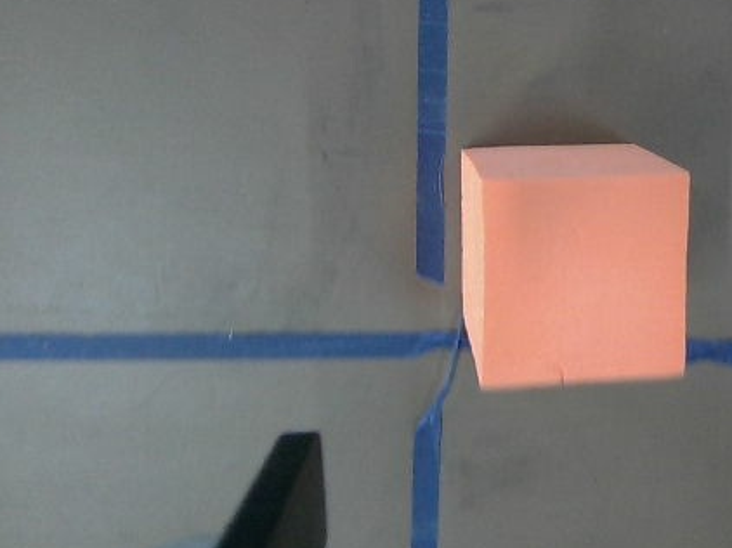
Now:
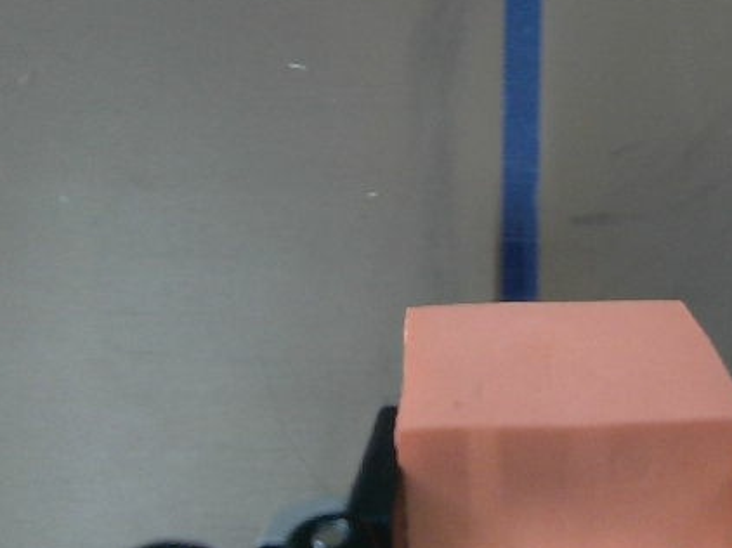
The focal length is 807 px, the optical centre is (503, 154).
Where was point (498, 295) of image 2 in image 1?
[417, 67]
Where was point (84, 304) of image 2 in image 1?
[77, 70]
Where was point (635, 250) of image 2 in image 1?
[526, 33]
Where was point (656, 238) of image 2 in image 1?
[542, 23]
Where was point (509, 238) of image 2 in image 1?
[425, 21]
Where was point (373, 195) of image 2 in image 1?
out of view
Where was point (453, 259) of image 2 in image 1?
[380, 37]
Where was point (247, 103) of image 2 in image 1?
out of view
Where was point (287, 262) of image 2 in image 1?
[245, 38]
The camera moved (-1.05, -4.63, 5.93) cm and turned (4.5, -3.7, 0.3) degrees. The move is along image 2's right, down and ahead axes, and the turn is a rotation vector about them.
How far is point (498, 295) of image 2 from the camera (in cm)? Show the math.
Match in image 1: (417, 67)
Lens distortion: small
Corrected for the turn = (417, 67) rotated by (-4.5, 3.7, -0.3) degrees = (469, 131)
Disparity in y = 131 - 295 = -164 px
Pixels from centre = 131 - 154 = -23 px
Depth = (focal length · move down - pixels from centre · move ahead) / disparity = (807 · (-4.63) - (-23) · 5.93) / (-164) = (-3736.41 - (-136.39)) / (-164) = -3600.02 / (-164) = 22.0 cm
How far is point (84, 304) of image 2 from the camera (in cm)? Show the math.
Match in image 1: (77, 70)
Lens distortion: small
Corrected for the turn = (77, 70) rotated by (-4.5, 3.7, -0.3) degrees = (143, 137)
Disparity in y = 137 - 304 = -167 px
Pixels from centre = 137 - 154 = -17 px
Depth = (focal length · move down - pixels from centre · move ahead) / disparity = (807 · (-4.63) - (-17) · 5.93) / (-167) = (-3736.41 - (-100.81)) / (-167) = -3635.6 / (-167) = 21.8 cm
